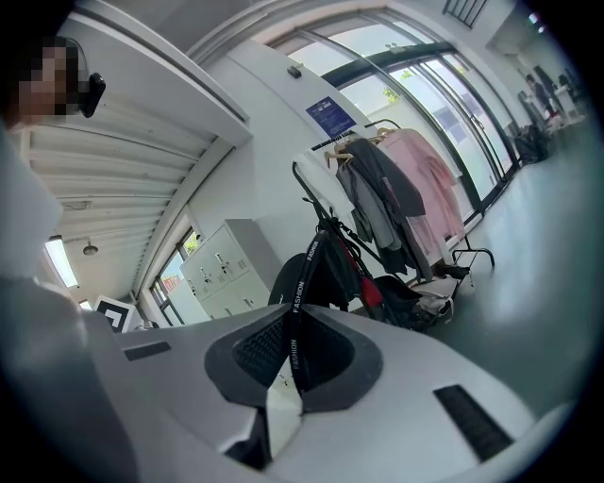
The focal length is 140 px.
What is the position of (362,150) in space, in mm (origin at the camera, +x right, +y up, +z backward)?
(316, 437, -620)

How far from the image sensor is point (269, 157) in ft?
4.39

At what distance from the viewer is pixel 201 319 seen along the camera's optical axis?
240.4cm

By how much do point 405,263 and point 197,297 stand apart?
6.315 ft

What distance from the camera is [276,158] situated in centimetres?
132.2

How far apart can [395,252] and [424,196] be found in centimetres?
48.2

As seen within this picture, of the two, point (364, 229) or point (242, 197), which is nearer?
point (364, 229)

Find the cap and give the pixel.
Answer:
(316, 274)

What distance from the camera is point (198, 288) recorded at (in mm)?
1227

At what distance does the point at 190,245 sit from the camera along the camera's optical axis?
221.0 cm

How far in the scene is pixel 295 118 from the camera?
47.75 inches

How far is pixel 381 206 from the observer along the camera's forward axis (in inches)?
27.21

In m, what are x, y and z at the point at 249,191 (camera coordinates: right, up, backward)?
(-0.537, 0.486, -1.444)

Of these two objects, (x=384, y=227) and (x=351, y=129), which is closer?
(x=384, y=227)

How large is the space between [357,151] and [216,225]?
1.67 meters

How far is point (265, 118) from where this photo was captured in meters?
1.28

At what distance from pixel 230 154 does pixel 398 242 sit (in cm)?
184.1

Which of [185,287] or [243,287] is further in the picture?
[185,287]
